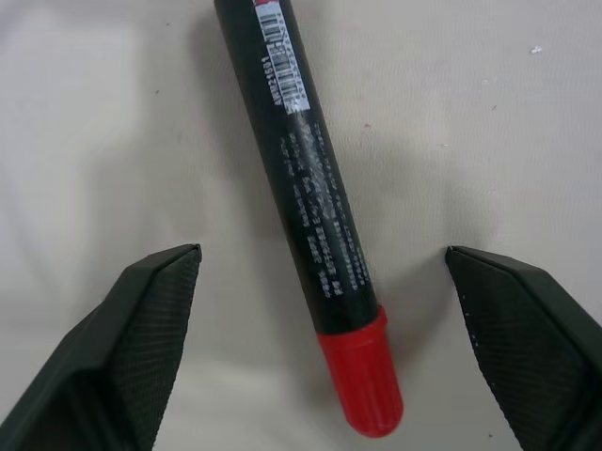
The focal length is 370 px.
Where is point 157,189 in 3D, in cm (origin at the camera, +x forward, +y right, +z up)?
(10.6, -4.1, 1.1)

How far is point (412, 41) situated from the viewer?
0.10m

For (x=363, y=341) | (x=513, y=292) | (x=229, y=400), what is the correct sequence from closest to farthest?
1. (x=513, y=292)
2. (x=363, y=341)
3. (x=229, y=400)

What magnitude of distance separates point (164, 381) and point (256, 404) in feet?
0.15

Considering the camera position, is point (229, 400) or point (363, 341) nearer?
point (363, 341)

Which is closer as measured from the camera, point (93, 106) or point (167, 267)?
point (167, 267)

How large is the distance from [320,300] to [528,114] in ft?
0.24

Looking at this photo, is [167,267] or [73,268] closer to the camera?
[167,267]

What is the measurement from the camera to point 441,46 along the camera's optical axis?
9.4 centimetres

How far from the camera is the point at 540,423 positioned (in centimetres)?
6.7

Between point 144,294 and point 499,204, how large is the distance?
0.09 meters

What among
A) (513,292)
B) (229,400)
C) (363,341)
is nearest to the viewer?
(513,292)

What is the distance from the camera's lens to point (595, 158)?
0.10 meters

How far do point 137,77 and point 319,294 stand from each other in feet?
0.25

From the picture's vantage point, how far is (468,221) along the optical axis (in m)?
0.10

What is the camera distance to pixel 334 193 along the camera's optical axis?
0.09m

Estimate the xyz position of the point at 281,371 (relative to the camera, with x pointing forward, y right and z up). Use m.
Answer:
(0.111, -0.006, -0.044)

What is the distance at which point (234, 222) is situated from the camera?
105 millimetres

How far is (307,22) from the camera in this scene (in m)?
0.10

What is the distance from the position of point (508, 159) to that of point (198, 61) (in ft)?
0.28

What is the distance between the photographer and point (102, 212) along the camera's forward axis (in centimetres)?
10.9

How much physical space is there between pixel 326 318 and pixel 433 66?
0.07 m

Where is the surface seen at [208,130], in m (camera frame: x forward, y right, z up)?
(0.102, -0.025, 0.027)
